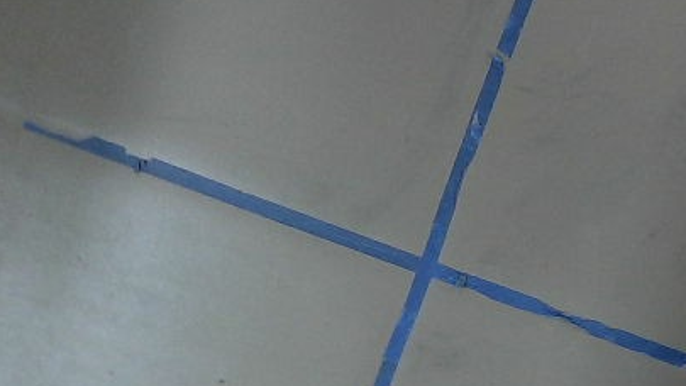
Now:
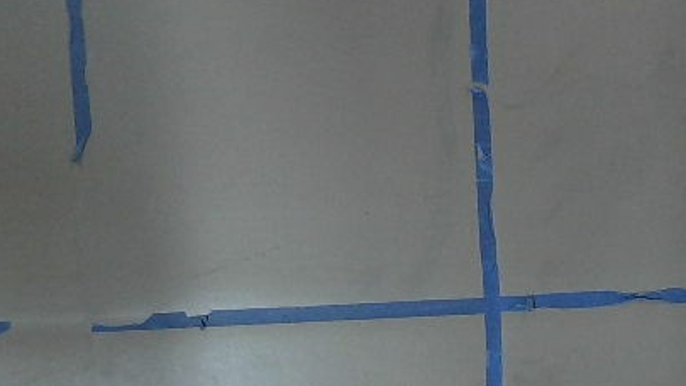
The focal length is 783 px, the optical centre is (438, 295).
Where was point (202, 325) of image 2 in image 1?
[137, 168]
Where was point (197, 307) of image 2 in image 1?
[140, 148]
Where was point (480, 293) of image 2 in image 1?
[419, 252]
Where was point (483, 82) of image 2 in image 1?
[507, 53]
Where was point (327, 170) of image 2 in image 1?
[324, 71]
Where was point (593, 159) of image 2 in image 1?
[576, 172]
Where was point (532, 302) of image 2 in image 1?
[465, 280]
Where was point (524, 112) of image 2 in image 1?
[532, 100]
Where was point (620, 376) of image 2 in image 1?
[516, 382]
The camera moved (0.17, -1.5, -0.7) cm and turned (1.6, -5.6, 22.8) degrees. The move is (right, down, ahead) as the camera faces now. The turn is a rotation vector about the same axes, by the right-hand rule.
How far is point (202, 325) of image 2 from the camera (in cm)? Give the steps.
Same point in image 1: (137, 168)
Lens distortion: small
Corrected for the turn = (137, 168) rotated by (-1.6, 5.6, -22.8) degrees = (200, 301)
Parallax in y = 301 − 325 = -24 px
Pixels from centre = 301 − 295 = 6 px
Depth = (focal length × move down − pixels from centre × move ahead) ÷ parallax = (783 × (-1.5) − 6 × (-0.7)) ÷ (-24) = (-1174.5 − (-4.2)) ÷ (-24) = -1170.3 ÷ (-24) = 48.8 cm
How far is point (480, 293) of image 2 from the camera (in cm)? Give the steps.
Same point in image 1: (419, 252)
Lens distortion: small
Corrected for the turn = (419, 252) rotated by (-1.6, 5.6, -22.8) degrees = (483, 269)
Parallax in y = 269 − 293 = -24 px
Pixels from centre = 269 − 295 = -26 px
Depth = (focal length × move down − pixels from centre × move ahead) ÷ parallax = (783 × (-1.5) − (-26) × (-0.7)) ÷ (-24) = (-1174.5 − 18.2) ÷ (-24) = -1192.7 ÷ (-24) = 49.7 cm
